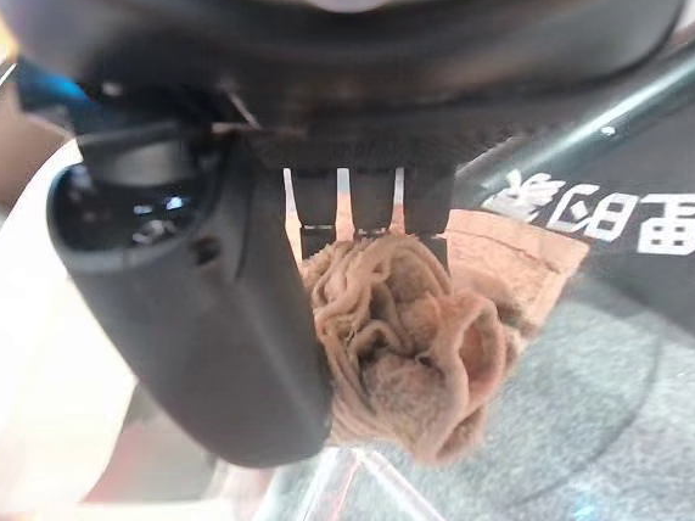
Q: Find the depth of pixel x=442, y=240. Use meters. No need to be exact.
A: 0.12
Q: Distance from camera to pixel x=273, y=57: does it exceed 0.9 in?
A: yes
